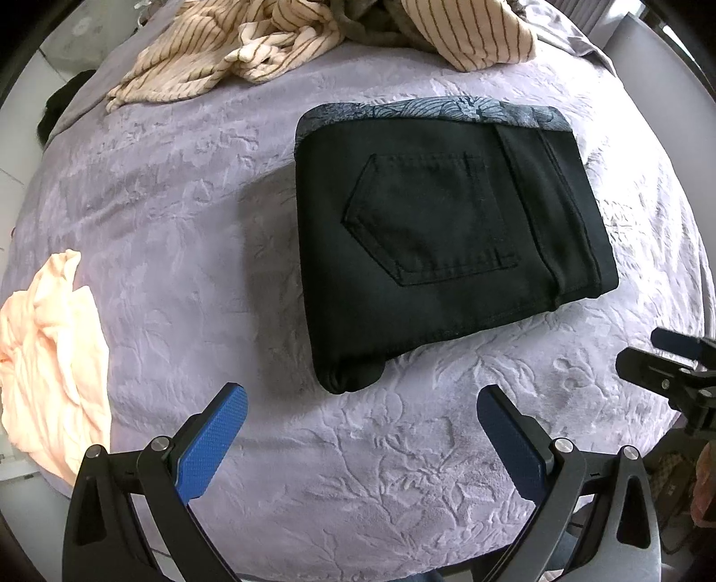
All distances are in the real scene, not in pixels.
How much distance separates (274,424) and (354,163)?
208 mm

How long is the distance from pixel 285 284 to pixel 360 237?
3.23 inches

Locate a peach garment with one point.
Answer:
(49, 358)

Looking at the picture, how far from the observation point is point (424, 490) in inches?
7.54

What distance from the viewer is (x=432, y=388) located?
0.681 feet

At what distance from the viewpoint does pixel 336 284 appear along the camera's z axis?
0.169m

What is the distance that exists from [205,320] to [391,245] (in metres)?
0.169

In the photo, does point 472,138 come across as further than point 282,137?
No

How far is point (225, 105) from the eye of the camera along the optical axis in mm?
253

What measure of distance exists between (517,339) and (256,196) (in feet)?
0.892

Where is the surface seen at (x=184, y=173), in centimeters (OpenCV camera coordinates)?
(-19.4, -14.5, 23.5)

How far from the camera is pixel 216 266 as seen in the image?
0.225 metres

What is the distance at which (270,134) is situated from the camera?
243 millimetres

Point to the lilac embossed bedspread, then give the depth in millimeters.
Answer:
(178,215), 235 millimeters

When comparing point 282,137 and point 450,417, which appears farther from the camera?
point 282,137

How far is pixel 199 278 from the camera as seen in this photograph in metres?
0.223

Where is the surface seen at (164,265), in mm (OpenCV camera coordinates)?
(-197, -40, 226)

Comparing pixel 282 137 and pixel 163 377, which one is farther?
pixel 282 137

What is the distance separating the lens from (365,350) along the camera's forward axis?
16.5 cm
